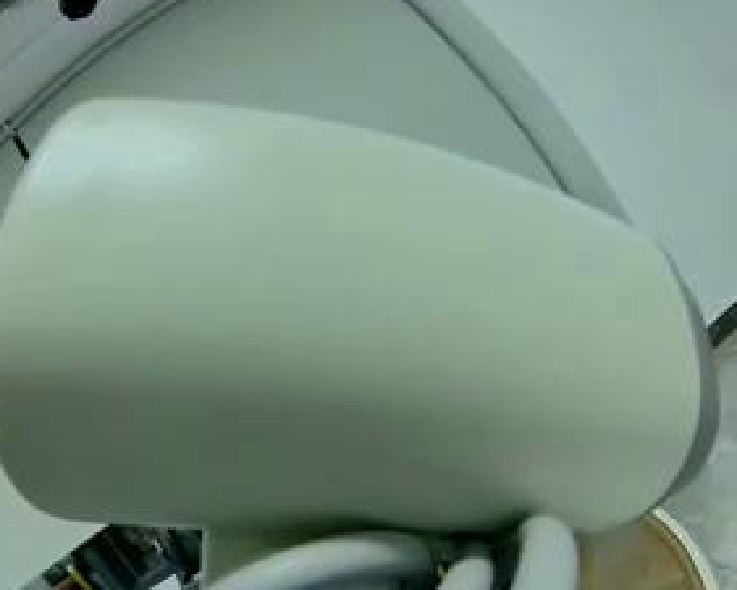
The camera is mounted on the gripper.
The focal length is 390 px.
**Question:** What distance is there between the spot at (649,263) and the spot at (302,368), in centimeters? Use a full sentence.
**Answer:** As the crow flies, the spot at (649,263) to the spot at (302,368) is 8.8 centimetres.

**Question:** Checking: how far is the spot at (617,347) from my camera right now, in centimeters? Use a full sentence.
**Answer:** In camera coordinates, the spot at (617,347) has a depth of 8.0 centimetres.

**Question:** In terms of distance to the camera, which is greater: the spot at (281,491) or the spot at (649,263)? Use a full sentence.
**Answer:** Of the spot at (281,491) and the spot at (649,263), the one farther from the camera is the spot at (649,263).

**Question:** So how far is the spot at (557,218) from the spot at (565,132), in centimeters? Use a full sentence.
**Answer:** The segment joining the spot at (557,218) and the spot at (565,132) has a length of 172.3 centimetres.

